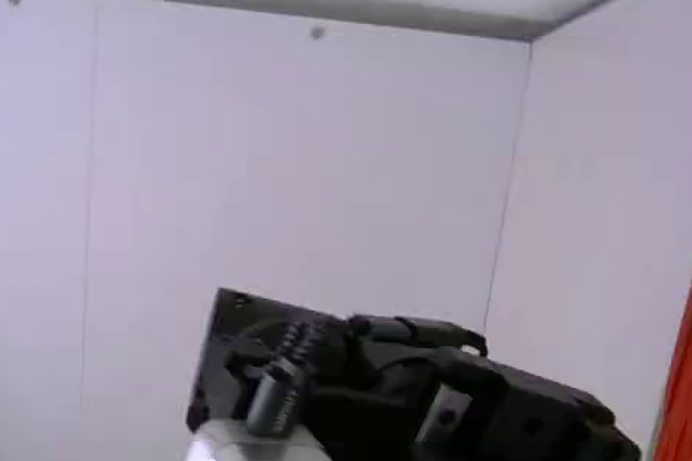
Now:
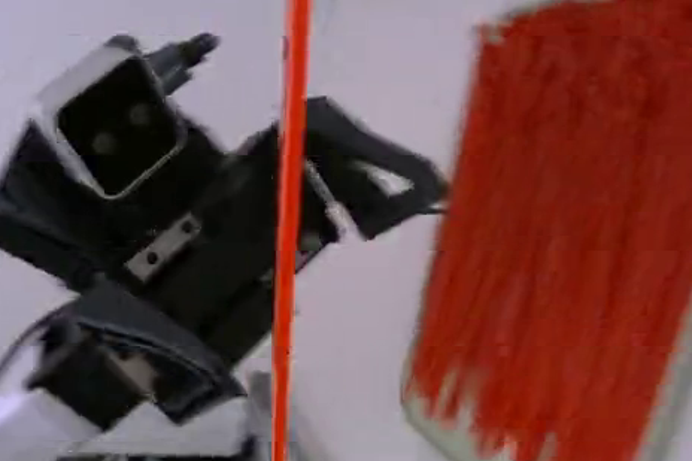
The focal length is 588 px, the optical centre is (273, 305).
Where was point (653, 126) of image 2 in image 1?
out of view
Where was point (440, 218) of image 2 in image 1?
[683, 304]
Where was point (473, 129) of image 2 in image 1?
out of view
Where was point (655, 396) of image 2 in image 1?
out of view
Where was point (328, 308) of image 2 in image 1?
hidden
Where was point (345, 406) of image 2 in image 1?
out of view
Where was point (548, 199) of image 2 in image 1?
out of view
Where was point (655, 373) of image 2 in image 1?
out of view
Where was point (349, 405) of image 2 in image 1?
out of view
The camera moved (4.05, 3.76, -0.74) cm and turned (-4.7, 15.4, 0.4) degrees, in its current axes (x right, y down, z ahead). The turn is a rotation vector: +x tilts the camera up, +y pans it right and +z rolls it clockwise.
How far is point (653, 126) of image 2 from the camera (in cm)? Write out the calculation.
Match in image 1: out of view, so can't triangulate
Depth by eye: about 34.1 cm
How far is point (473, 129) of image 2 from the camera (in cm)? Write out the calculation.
Match in image 1: out of view, so can't triangulate
Depth by eye: about 50.6 cm
